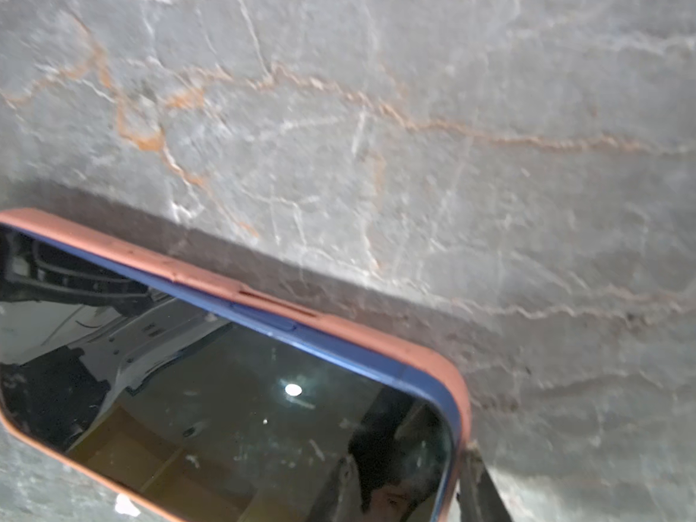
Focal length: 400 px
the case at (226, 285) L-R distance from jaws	Left: 4.6 cm.
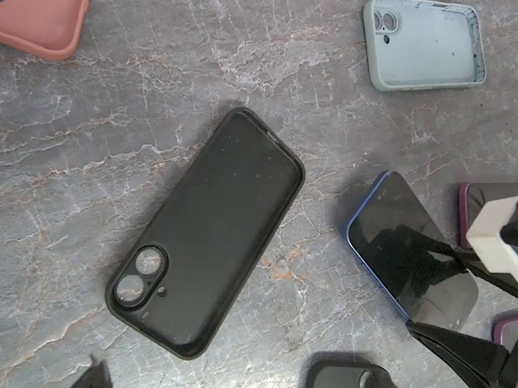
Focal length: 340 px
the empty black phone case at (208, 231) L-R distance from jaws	Left: 1.7 cm.
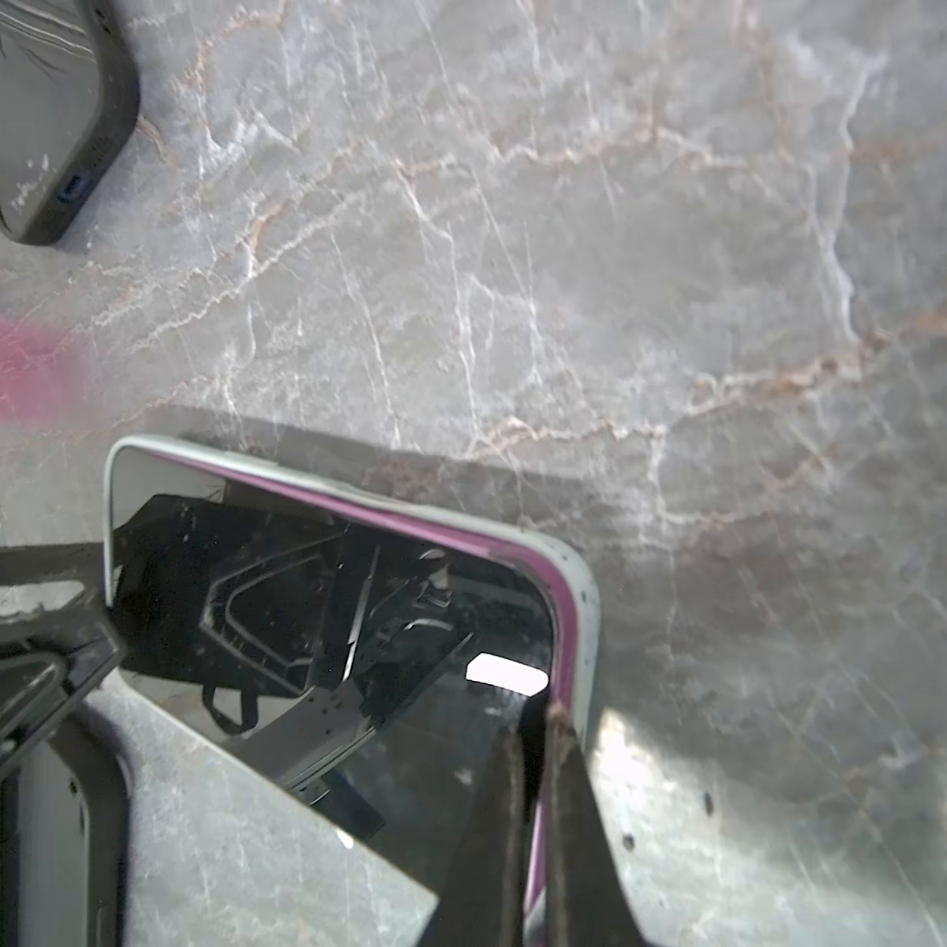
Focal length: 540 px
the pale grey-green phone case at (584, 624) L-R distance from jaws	Right: 1.2 cm.
